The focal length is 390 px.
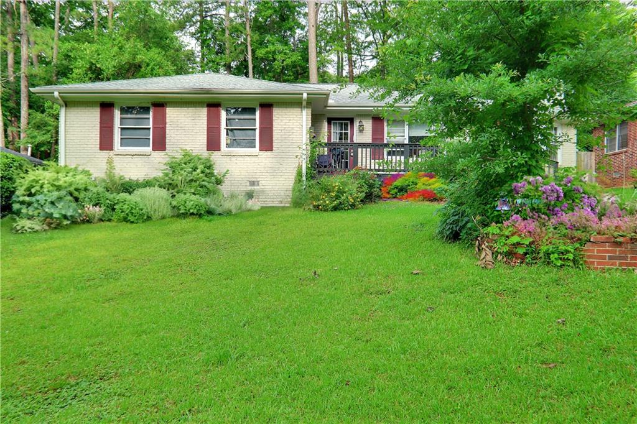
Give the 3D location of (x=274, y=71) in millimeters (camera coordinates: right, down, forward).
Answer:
(-2873, -9061, 25094)

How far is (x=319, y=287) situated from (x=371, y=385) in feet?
6.12

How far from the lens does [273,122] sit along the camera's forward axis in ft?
38.9

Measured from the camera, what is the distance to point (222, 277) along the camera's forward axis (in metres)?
5.03

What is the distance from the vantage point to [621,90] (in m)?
4.68

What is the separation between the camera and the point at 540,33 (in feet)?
15.8

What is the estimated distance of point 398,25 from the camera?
6.19 meters

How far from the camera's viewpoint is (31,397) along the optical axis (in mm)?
2762

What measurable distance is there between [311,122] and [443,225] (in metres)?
9.94

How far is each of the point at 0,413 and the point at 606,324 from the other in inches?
179

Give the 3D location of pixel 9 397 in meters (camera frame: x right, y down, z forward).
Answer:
(-2.20, 1.32, 2.76)

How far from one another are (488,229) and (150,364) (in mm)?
3865

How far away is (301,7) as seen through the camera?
25.3 metres

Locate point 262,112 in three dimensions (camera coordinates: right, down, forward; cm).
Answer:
(-170, -302, 1184)

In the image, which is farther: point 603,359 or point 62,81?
point 62,81

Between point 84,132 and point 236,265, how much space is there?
364 inches

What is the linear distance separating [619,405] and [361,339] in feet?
5.67

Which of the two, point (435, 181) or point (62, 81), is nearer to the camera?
point (435, 181)

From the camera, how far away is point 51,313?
4.09 m

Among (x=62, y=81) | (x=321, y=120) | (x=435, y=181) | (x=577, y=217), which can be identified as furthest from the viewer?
(x=62, y=81)

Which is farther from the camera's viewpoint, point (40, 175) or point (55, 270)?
point (40, 175)

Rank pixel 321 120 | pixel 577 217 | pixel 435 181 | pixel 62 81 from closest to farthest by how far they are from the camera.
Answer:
1. pixel 577 217
2. pixel 435 181
3. pixel 321 120
4. pixel 62 81

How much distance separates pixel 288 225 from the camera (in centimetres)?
800
